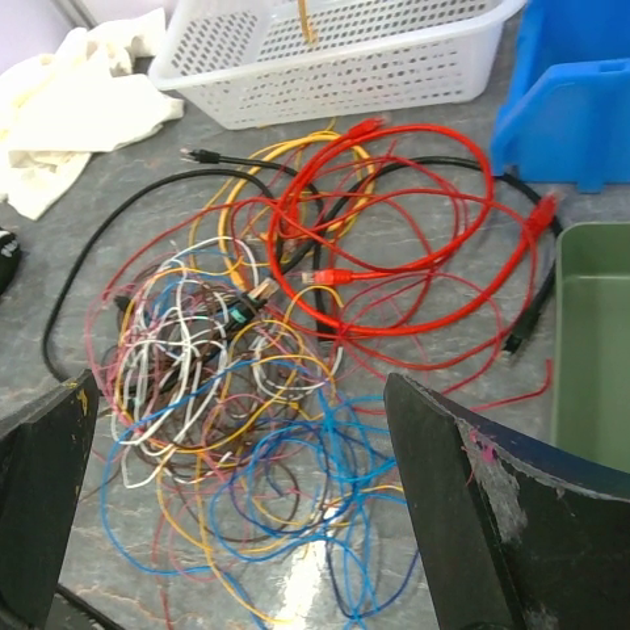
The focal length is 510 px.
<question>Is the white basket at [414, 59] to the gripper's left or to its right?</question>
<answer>right</answer>
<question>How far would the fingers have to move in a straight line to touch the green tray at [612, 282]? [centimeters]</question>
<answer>31.6</answer>
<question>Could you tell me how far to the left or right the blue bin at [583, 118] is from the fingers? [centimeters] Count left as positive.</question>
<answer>-21.9</answer>
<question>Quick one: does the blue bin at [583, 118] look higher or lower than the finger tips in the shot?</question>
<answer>higher</answer>
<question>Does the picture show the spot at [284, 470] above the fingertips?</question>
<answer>no</answer>
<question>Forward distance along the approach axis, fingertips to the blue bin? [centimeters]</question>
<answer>22.4</answer>
